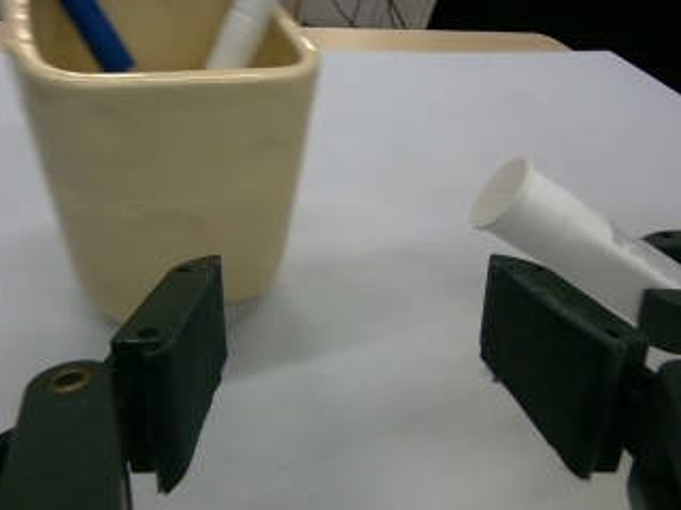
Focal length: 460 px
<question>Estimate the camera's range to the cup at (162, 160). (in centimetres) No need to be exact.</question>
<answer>13</answer>
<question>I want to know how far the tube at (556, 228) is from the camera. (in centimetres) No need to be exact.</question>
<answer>15</answer>
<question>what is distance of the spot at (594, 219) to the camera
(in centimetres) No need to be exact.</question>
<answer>15</answer>
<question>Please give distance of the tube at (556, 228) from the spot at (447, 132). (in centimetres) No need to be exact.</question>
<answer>23</answer>
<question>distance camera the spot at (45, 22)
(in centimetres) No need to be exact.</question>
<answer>15</answer>
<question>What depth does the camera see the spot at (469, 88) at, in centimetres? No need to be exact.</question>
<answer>42</answer>
